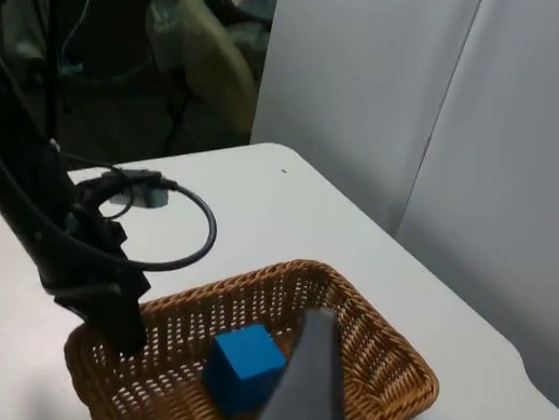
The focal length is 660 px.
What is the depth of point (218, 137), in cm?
255.3
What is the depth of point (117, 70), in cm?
291.9
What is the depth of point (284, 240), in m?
0.84
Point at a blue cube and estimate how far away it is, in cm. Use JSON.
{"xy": [246, 368], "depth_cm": 56.4}
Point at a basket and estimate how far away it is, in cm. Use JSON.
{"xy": [370, 334], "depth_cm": 64.3}
